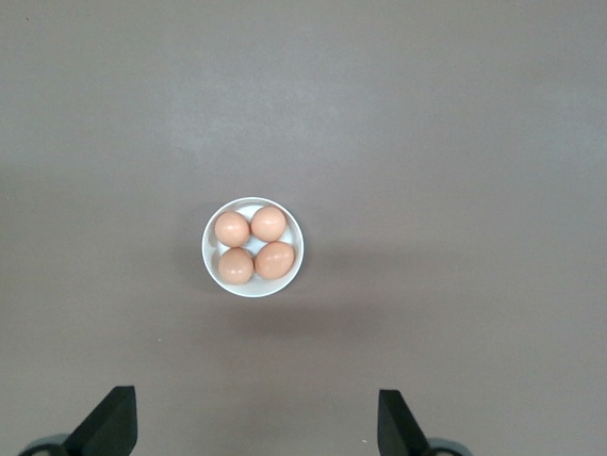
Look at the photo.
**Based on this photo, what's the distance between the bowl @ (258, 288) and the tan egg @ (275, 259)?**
I'd say 1.7 inches.

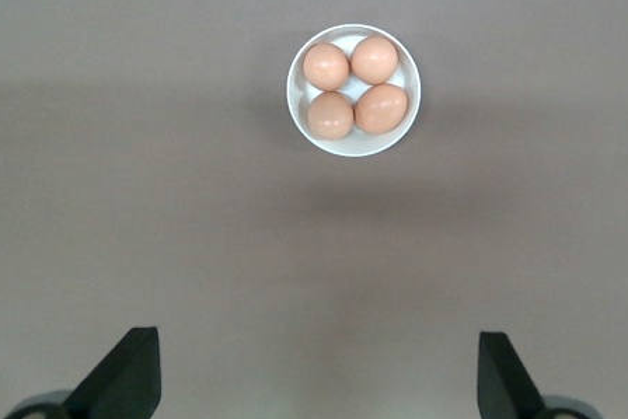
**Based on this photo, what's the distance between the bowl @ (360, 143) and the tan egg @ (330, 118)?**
I'd say 1.6 inches.

